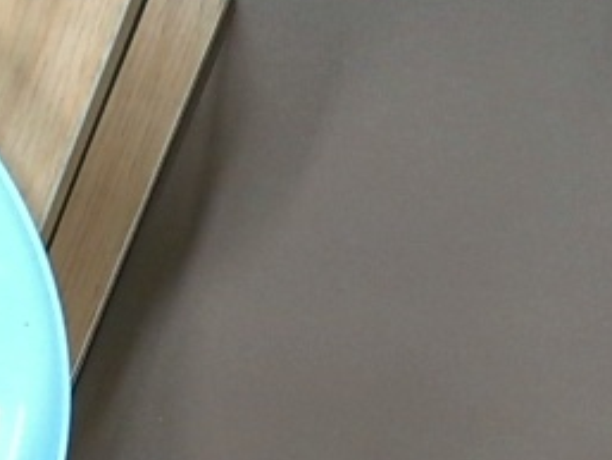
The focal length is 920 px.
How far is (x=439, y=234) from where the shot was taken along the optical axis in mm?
372

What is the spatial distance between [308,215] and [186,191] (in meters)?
0.050

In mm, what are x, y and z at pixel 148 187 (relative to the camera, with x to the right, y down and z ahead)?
(-61, -16, 353)

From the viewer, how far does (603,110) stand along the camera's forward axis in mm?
365

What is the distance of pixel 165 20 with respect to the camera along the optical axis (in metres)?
0.344

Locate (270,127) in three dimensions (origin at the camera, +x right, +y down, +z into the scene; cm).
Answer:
(-1.5, -4.0, 36.7)

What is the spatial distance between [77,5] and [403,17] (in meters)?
0.186

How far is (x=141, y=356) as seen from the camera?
37.9 cm

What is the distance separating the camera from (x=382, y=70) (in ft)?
1.194

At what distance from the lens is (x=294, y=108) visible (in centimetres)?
36.6

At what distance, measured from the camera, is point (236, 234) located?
14.66 inches

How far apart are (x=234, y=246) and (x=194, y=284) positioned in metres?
0.023

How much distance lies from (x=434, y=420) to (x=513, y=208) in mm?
91

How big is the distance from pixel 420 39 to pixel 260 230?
0.314 feet

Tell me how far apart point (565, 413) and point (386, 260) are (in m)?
0.095

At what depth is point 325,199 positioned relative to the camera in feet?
1.216

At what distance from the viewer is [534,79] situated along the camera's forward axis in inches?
14.33

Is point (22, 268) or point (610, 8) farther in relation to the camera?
point (610, 8)

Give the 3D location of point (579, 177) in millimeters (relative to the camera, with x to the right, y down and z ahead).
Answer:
(104, -20, 368)

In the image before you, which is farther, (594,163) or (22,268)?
(594,163)
